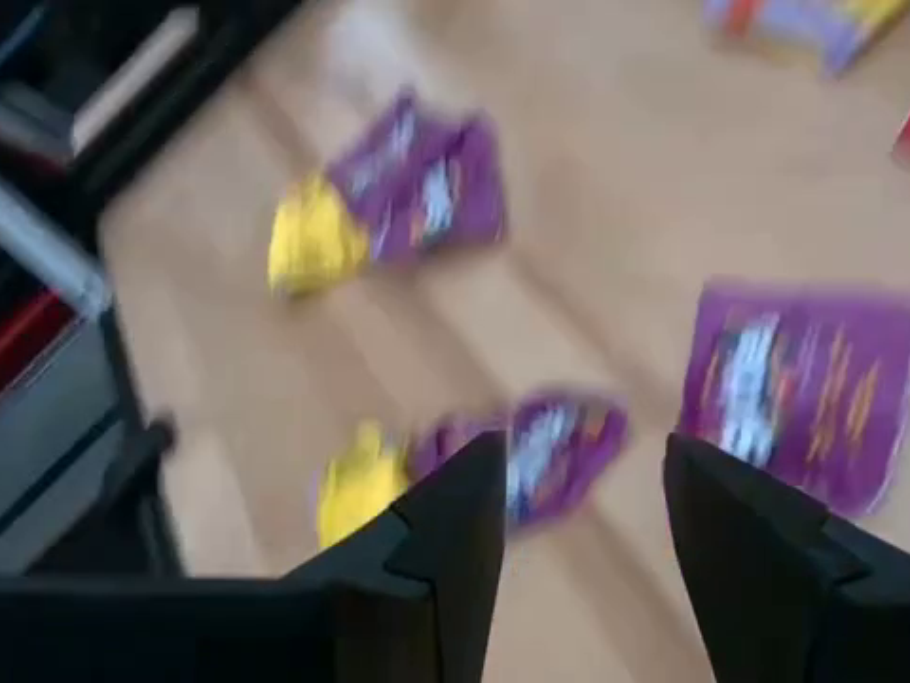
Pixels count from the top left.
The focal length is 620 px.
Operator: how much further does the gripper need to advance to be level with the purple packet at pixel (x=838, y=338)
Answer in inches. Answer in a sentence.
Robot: Measured along the approach axis, the fingertips are short of the purple packet at pixel (x=838, y=338) by 3.9 inches.
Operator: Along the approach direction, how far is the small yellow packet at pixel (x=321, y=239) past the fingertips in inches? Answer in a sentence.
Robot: Projected onto the approach axis, the distance from the fingertips to the small yellow packet at pixel (x=321, y=239) comes to 9.7 inches.
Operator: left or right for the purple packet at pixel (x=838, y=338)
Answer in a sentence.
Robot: The lateral correction needed for the purple packet at pixel (x=838, y=338) is to the right.
